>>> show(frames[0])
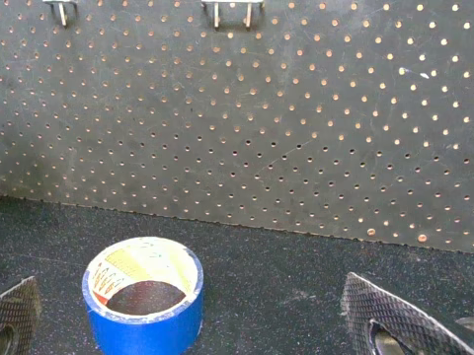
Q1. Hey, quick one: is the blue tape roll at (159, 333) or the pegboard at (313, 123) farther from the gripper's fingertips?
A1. the pegboard

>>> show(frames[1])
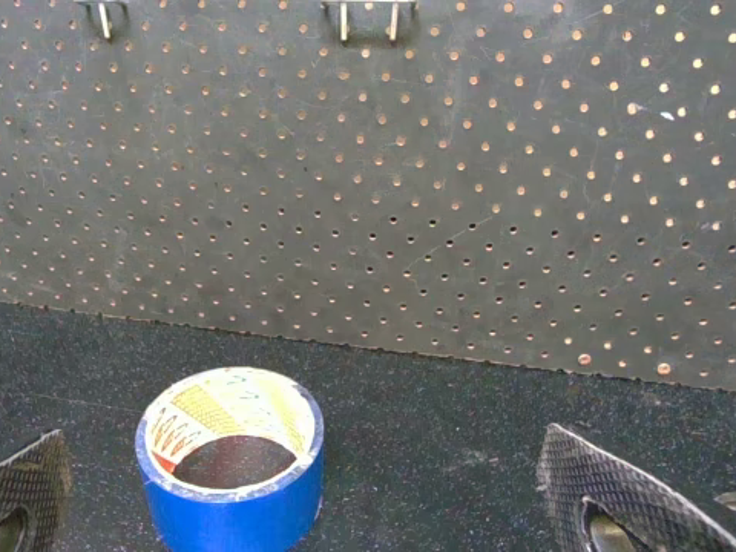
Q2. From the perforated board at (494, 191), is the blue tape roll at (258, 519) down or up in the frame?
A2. down

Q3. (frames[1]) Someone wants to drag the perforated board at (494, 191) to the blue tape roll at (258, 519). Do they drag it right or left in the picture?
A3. left

